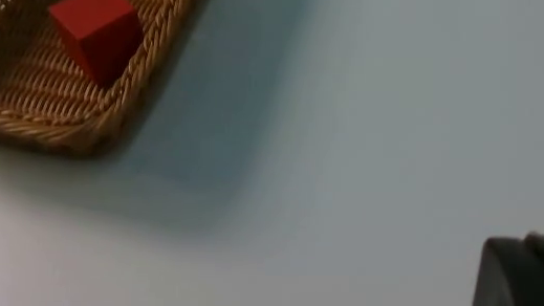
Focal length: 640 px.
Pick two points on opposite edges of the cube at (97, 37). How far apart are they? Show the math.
Physical size ≈ 6.6 cm
Endpoints: (67, 52), (138, 18)
Size in the image = √((138 - 67)² + (52 - 18)²) = 79 px
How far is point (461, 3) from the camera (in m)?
0.571
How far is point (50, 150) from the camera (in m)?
0.473
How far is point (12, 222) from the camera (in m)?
0.444
